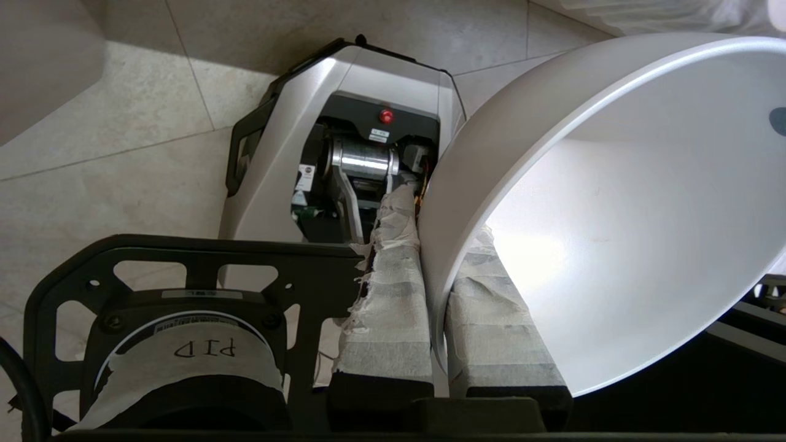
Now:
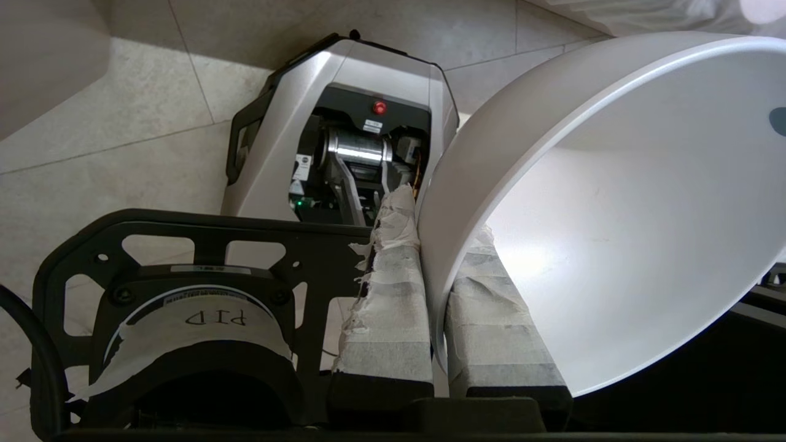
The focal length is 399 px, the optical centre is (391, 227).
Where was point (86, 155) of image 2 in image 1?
[81, 163]
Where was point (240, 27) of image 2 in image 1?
[241, 30]
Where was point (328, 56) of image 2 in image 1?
[333, 63]
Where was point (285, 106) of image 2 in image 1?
[288, 115]
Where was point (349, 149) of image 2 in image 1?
[354, 158]
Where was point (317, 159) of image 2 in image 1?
[321, 169]
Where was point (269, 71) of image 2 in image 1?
[271, 76]
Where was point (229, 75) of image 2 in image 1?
[231, 80]
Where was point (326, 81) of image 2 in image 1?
[331, 89]
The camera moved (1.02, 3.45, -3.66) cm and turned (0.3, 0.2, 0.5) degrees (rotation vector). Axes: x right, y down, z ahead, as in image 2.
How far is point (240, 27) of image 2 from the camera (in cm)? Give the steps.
Match in image 1: (241, 30)
Lens distortion: small
Without the rotation = (241, 30) rotated by (-0.3, -0.2, -0.5) degrees = (238, 34)
Shift in y = 34 − 27 = 7 px, too small to triangulate
Depth ≈ 92.9 cm
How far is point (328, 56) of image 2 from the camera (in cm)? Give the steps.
Match in image 1: (333, 63)
Lens distortion: small
Without the rotation = (333, 63) rotated by (-0.3, -0.2, -0.5) degrees = (330, 66)
Shift in y = 66 − 56 = 10 px
Pixels from centre = 66 − 227 = -161 px
Depth = (focal length × move down − pixels from centre × move ahead) / shift = (399 × 3.45 − (-161) × (-3.66)) / 10 = (1376.55 − 589.26) / 10 = 787.29 / 10 = 78.7 cm
